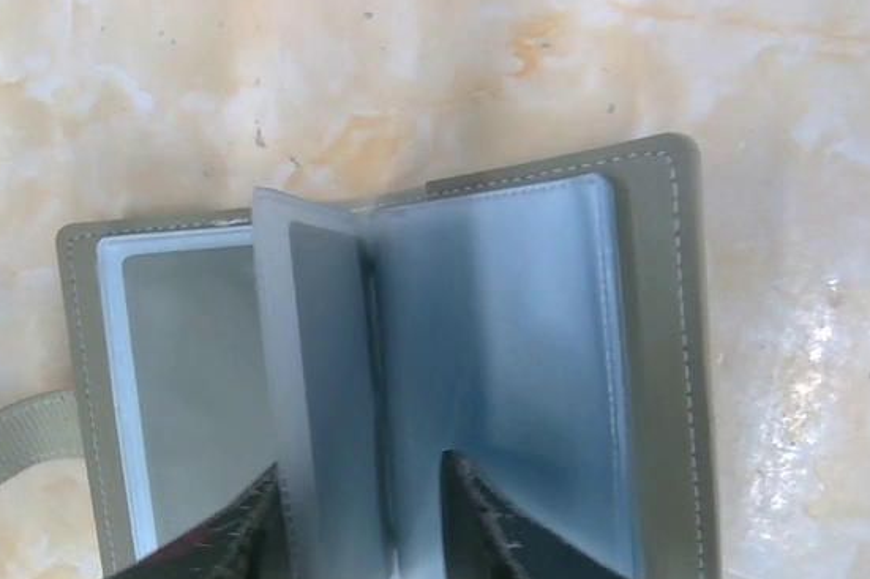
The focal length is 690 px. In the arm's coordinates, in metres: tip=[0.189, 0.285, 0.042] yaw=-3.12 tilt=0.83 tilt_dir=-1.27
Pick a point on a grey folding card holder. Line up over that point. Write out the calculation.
Grey folding card holder: pixel (333, 341)
Going straight down, the gripper lands at: (399, 448)
Gap right in the image ≈ -0.006 m
Gap up in the image ≈ 0.026 m
Image right, in the arm's axes = (cos(yaw), sin(yaw)) = (cos(-3.12), sin(-3.12)) = (-1.000, -0.022)
Image up, in the arm's axes = (-sin(yaw), cos(yaw)) = (0.022, -1.000)
Move = gap right * image right + gap up * image up = -0.006 * (-1.000, -0.022) + 0.026 * (0.022, -1.000) = (0.007, -0.026) m
Target = tip + move = (0.189, 0.285) + (0.007, -0.026) = (0.196, 0.259) m
Distance to move = sqrt(0.007^2 + (-0.026)^2) = 0.027 m
Lined up before the move (within 0.02 m)? 0.027 >= 0.02, so no
